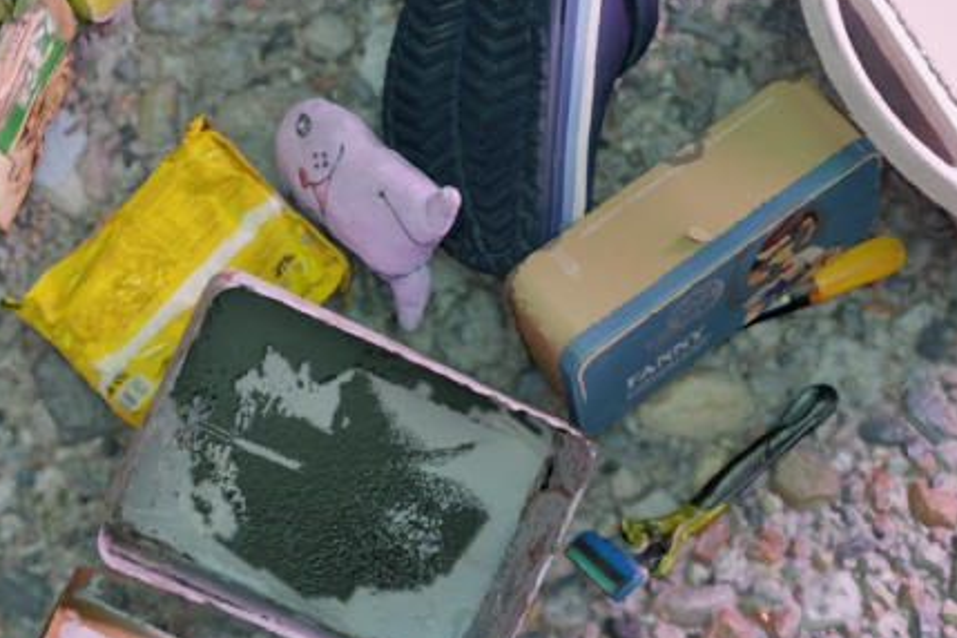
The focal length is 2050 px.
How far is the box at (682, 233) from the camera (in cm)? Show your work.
Endpoints: (539, 369), (875, 147)
Physical size ≈ 17.6 cm
Size in pixels = sqrt((875 - 539)^2 + (369 - 147)^2) = 403 px
Depth = focal length * physical size / size in pixels = 2050 * 17.6 / 403 = 89.5 cm
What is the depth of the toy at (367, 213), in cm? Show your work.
Endpoints: (277, 125), (428, 301)
Physical size ≈ 10.3 cm
Size in pixels = sqrt((428 - 277)^2 + (301 - 125)^2) = 232 px
Depth = focal length * physical size / size in pixels = 2050 * 10.3 / 232 = 91.0 cm
